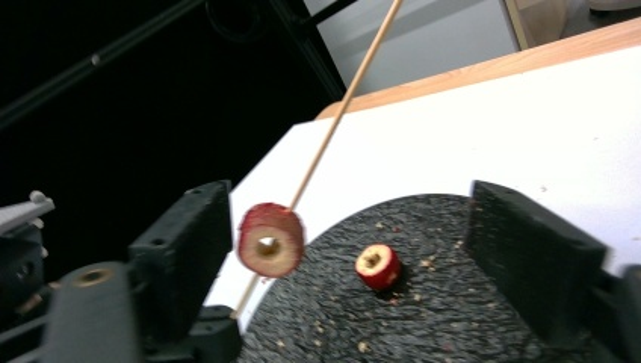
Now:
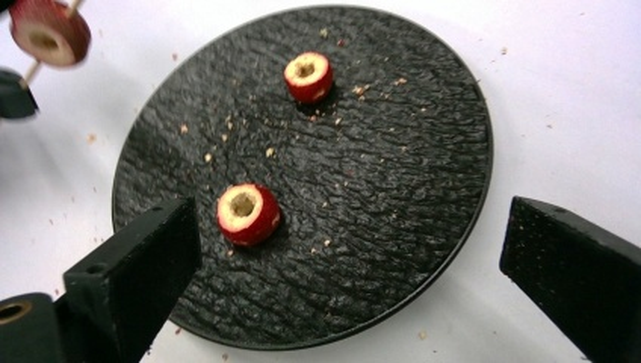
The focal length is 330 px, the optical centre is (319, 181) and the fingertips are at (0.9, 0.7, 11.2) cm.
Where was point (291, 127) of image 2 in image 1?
[375, 316]
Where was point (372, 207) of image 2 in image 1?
out of view
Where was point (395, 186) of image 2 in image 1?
[501, 350]
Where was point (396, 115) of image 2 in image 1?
[470, 275]
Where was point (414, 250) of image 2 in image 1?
out of view
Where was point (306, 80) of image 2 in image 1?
[376, 269]
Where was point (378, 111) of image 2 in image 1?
[451, 276]
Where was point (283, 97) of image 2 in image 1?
[361, 290]
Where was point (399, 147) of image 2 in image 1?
[486, 305]
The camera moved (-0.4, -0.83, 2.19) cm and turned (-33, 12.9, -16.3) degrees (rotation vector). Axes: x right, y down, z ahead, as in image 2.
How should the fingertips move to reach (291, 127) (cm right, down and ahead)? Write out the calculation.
In image 1: (375, 316)
Lens distortion: small
With the camera's turn undone = (375, 316) rotated by (33, -12.9, 16.3) degrees = (287, 119)
Disparity in y = 119 - 127 = -8 px, too small to triangulate
Depth ≈ 19.9 cm
Right of the camera = (x - centre x) * depth / focal length = (291 - 319) * 19.9 / 330 = -1.7 cm
Down from the camera = (y - centre y) * depth / focal length = (127 - 181) * 19.9 / 330 = -3.3 cm
From the fingertips = (right, down, depth) - fingertips = (-1.7, -3.3, 19.9) - (0.9, 0.7, 11.2) = (-2.6, -4.0, 8.7) cm
Would the fingertips close on that exact spot? no
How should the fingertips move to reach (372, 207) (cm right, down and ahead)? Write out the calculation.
In image 1: out of view, so can't triangulate
Depth ≈ 16.1 cm
Right of the camera = (x - centre x) * depth / focal length = (372 - 319) * 16.1 / 330 = 2.6 cm
Down from the camera = (y - centre y) * depth / focal length = (207 - 181) * 16.1 / 330 = 1.3 cm
From the fingertips = (right, down, depth) - fingertips = (2.6, 1.3, 16.1) - (0.9, 0.7, 11.2) = (1.7, 0.6, 4.9) cm
Would the fingertips close on that exact spot? no
